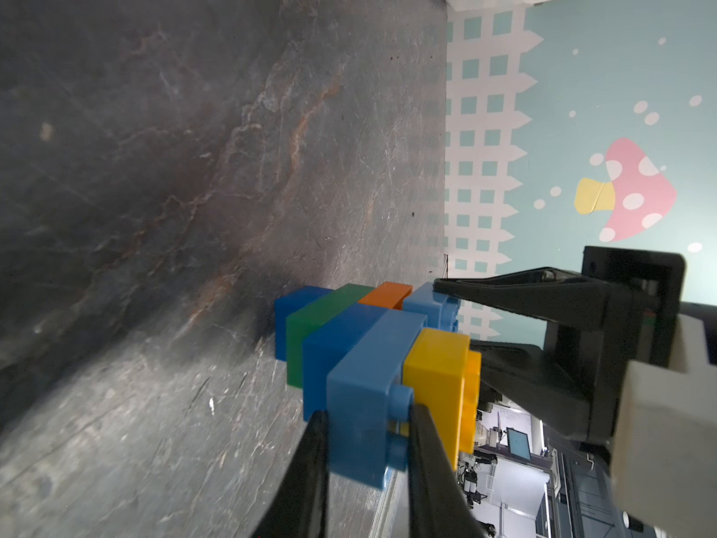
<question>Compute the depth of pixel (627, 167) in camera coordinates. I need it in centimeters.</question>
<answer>54 centimeters</answer>
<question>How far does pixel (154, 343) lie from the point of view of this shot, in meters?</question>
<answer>0.10 meters</answer>
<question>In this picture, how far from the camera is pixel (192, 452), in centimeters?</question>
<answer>12 centimeters</answer>
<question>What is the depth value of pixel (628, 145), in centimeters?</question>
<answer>52 centimeters</answer>
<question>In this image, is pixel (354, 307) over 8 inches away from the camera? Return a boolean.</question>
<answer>false</answer>
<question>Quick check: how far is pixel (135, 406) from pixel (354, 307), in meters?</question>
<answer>0.09 meters</answer>
